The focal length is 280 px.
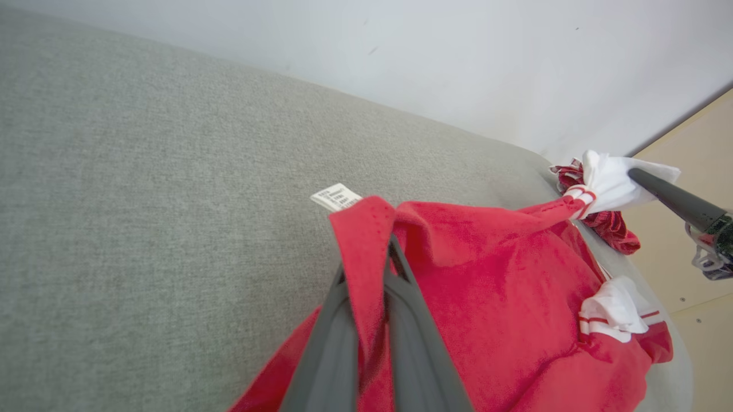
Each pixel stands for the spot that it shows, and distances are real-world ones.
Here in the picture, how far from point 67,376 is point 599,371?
29.9 centimetres

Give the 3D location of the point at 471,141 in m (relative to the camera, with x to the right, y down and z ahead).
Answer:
(0.152, -0.080, 0.400)

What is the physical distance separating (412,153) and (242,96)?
0.16m

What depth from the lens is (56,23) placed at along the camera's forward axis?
7.41 inches

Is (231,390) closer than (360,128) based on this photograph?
Yes

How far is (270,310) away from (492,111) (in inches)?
27.05

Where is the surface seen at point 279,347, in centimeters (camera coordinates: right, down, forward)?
(-3.7, 6.5, 12.1)

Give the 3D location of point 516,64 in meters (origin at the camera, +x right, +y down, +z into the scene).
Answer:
(0.311, -0.271, 0.569)

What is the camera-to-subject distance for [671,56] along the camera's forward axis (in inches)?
26.05

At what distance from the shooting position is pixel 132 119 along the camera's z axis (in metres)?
0.16

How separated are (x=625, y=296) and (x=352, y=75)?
465 mm

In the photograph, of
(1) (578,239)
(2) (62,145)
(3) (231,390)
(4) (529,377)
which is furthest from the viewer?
(1) (578,239)

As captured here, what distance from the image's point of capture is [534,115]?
715 millimetres

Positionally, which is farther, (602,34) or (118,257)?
(602,34)

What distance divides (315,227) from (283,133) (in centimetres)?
8.4

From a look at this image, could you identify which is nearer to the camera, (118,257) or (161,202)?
(118,257)

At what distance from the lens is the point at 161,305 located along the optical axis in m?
0.11

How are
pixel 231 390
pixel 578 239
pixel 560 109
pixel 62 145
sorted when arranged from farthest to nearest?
pixel 560 109 > pixel 578 239 > pixel 62 145 > pixel 231 390

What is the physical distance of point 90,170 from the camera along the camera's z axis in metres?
0.13

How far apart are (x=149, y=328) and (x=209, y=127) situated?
123 millimetres

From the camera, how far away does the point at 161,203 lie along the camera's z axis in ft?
0.44

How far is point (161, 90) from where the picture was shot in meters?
0.18

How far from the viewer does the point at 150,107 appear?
0.559 ft
